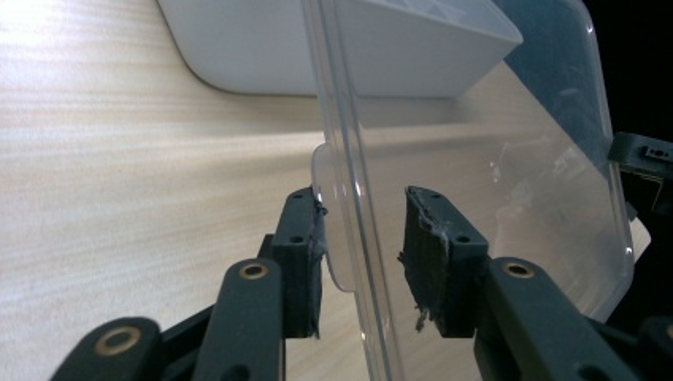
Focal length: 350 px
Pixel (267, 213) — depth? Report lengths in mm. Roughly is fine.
roughly 176 millimeters
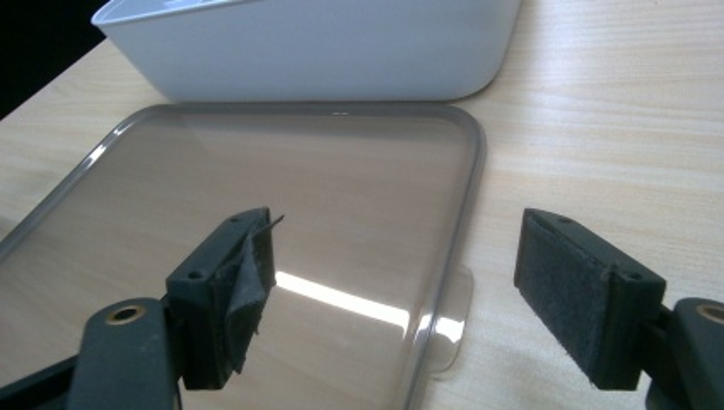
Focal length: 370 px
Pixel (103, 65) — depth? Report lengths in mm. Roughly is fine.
roughly 435 millimeters
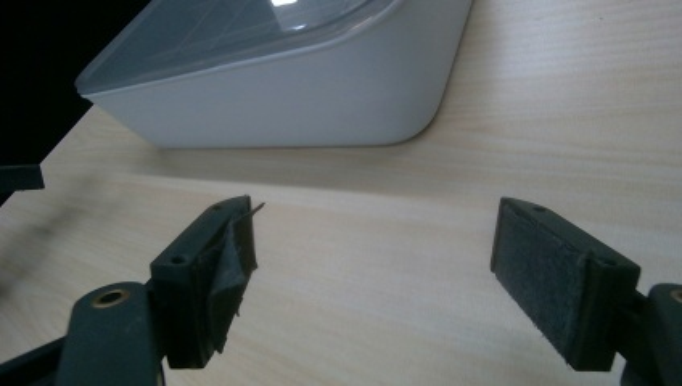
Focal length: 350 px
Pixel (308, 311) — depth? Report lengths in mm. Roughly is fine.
roughly 183 millimeters
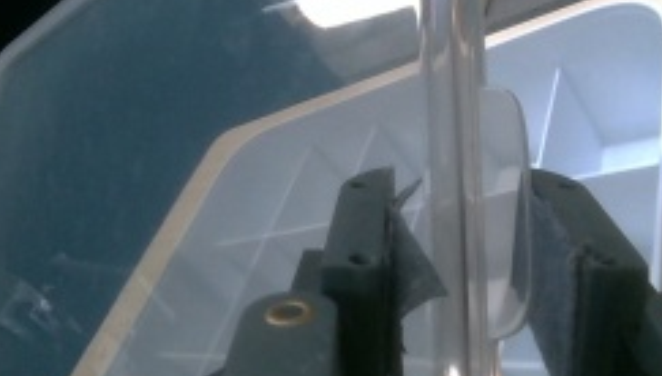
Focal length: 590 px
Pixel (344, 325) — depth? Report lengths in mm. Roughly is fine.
roughly 76 millimeters
